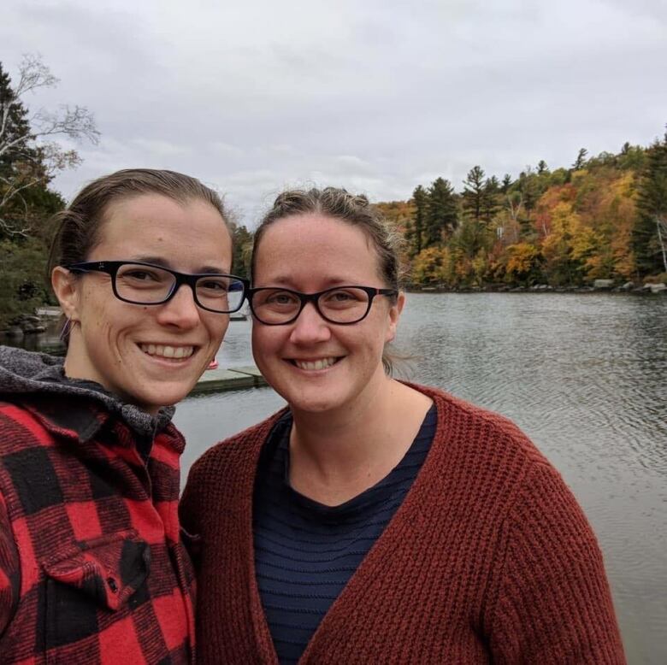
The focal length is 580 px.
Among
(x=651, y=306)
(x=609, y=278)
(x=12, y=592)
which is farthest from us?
(x=609, y=278)

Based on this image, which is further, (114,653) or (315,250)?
(315,250)

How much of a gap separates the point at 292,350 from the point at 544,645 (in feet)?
2.99

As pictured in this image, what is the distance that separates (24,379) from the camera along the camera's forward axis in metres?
1.16

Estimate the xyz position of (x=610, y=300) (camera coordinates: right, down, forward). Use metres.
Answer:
(17.56, -2.04, 37.00)

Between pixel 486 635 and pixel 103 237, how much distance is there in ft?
4.23

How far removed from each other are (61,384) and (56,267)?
1.29ft

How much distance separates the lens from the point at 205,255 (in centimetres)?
145

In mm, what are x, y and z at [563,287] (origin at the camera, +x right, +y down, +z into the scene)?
(20579, -4024, 52250)

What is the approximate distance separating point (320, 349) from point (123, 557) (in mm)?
674

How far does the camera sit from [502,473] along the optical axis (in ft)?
4.65

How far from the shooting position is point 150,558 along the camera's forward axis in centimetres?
127

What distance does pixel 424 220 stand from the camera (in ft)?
256

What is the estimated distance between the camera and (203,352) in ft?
4.88

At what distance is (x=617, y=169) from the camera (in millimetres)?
70812

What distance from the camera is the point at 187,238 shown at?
4.66ft

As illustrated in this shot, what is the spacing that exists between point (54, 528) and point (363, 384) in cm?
81

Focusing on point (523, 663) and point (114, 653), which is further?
point (523, 663)

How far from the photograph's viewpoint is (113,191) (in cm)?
140

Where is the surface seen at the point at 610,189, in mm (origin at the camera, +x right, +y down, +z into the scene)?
(29155, -15049, 61250)

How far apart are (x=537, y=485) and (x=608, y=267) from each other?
54980 mm

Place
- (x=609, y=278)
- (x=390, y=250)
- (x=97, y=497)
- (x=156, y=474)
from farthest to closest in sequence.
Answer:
(x=609, y=278)
(x=390, y=250)
(x=156, y=474)
(x=97, y=497)
